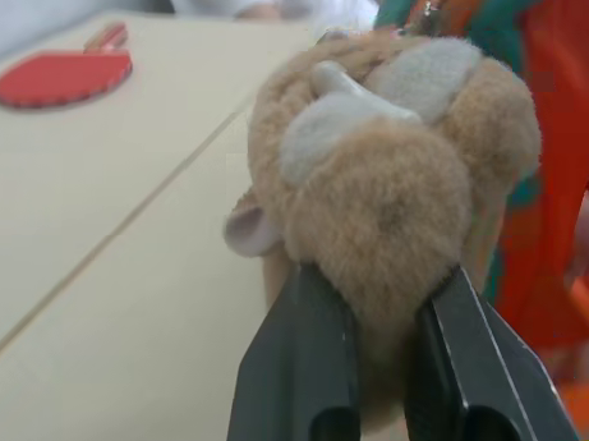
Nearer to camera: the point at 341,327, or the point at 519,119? The point at 341,327.
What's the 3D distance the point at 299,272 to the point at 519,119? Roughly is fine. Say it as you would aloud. Five centimetres.
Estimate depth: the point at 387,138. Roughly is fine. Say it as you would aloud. Seven centimetres.
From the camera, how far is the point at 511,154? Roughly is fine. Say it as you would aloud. Eight centimetres.
